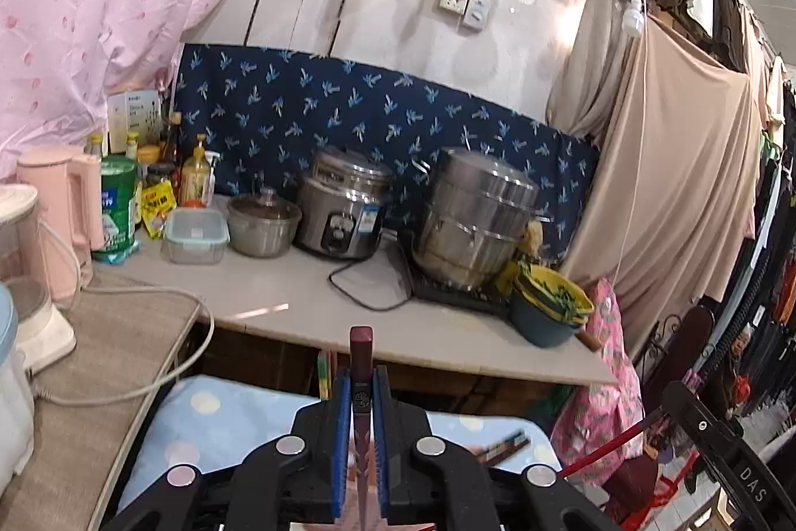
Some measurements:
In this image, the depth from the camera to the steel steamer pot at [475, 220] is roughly 0.786 meters.
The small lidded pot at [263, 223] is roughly 0.171 meters across.
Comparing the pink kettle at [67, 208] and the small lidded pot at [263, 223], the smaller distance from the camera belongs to the pink kettle.
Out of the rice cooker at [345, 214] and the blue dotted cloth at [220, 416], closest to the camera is the blue dotted cloth.
